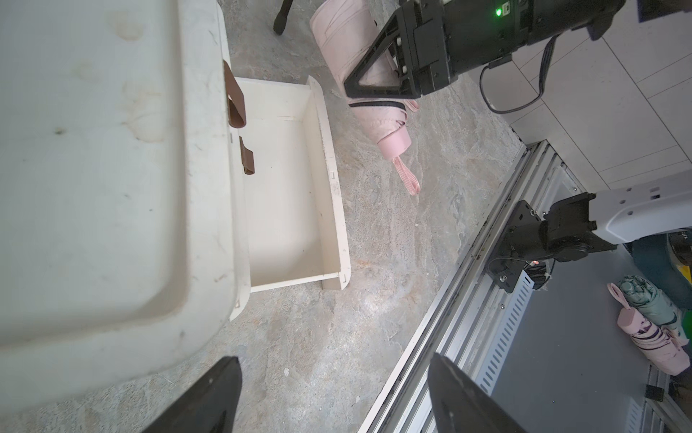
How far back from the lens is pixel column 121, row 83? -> About 0.101 metres
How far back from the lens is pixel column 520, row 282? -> About 0.488 metres
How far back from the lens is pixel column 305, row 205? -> About 0.366 metres
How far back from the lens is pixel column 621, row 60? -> About 0.454 metres
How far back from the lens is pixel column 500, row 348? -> About 0.437 metres
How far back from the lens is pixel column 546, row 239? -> About 0.424 metres
